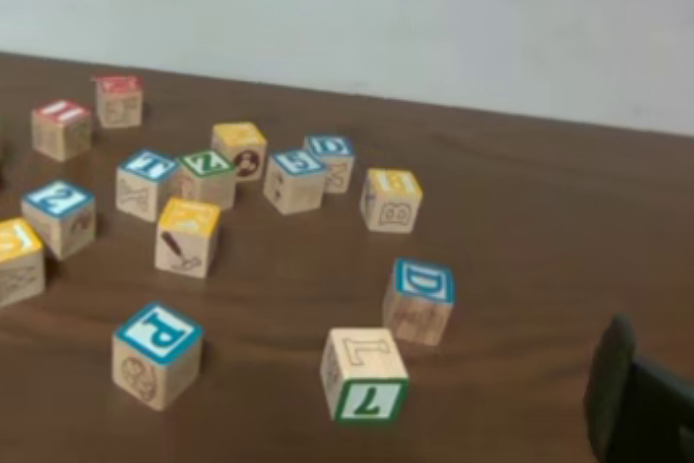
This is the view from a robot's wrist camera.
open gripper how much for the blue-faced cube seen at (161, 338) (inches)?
About 1.7 inches.
